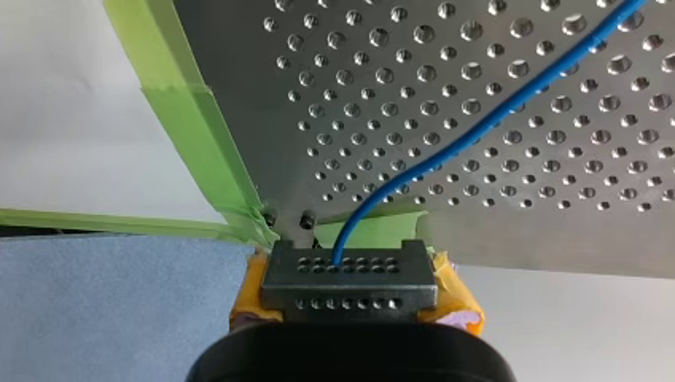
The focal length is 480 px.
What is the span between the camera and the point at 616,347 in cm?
40.4

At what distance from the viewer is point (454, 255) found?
342 mm

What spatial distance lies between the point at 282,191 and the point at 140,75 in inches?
4.40

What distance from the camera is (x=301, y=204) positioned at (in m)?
0.332

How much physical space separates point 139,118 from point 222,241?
0.138 metres

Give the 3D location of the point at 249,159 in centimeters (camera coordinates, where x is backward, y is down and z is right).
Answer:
(-30.9, -2.9, -5.8)

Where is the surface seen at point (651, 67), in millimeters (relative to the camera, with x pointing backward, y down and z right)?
(-205, -59, 134)

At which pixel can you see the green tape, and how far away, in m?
(191, 118), 0.290 m

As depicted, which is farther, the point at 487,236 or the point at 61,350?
the point at 61,350

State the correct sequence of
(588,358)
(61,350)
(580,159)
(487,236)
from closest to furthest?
(580,159)
(487,236)
(588,358)
(61,350)

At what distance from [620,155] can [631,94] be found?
39 mm

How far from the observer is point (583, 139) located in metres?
0.242

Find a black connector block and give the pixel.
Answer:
(351, 271)

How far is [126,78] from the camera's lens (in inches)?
11.00

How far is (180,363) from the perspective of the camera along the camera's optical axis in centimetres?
53.6

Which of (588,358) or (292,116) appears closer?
(292,116)

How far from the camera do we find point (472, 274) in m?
0.369

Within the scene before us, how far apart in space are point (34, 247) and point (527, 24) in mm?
462

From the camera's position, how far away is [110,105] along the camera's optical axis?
30.0 cm
